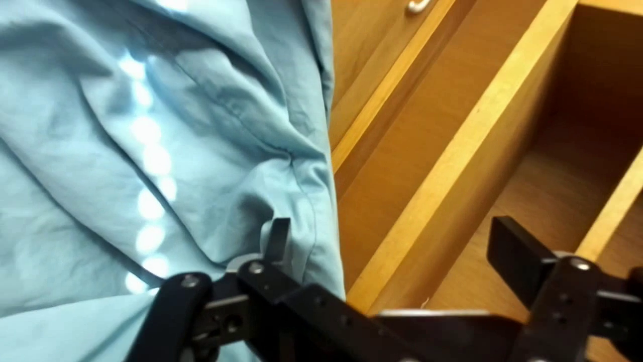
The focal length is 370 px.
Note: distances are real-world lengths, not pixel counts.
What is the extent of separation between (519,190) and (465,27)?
0.22m

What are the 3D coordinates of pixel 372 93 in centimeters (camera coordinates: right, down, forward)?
(5.5, -10.0, 40.6)

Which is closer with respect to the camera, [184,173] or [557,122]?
[184,173]

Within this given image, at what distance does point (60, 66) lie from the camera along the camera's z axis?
0.559 ft

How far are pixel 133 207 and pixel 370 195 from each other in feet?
0.90

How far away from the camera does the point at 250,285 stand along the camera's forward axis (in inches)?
4.22

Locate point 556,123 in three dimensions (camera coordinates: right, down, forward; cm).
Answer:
(22.5, -5.8, 35.4)

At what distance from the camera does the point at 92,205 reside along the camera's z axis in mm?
173

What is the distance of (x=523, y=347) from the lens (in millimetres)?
74

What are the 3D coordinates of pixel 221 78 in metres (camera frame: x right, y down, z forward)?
(-0.049, -0.051, 0.177)

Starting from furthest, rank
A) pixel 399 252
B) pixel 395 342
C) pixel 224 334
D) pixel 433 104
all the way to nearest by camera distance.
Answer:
pixel 433 104, pixel 399 252, pixel 224 334, pixel 395 342

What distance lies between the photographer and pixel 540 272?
0.12m

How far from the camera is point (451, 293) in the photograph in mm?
332

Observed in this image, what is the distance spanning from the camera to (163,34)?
7.03 inches

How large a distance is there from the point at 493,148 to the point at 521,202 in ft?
0.38

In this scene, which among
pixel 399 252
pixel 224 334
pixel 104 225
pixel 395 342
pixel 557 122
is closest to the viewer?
pixel 395 342

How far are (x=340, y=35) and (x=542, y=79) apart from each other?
0.550 ft

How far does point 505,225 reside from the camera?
146mm

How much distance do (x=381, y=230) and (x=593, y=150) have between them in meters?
0.21

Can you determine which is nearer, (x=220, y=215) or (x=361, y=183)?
(x=220, y=215)

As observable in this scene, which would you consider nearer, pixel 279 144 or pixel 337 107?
pixel 279 144

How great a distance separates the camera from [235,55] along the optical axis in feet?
0.59

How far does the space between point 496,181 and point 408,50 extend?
0.18m
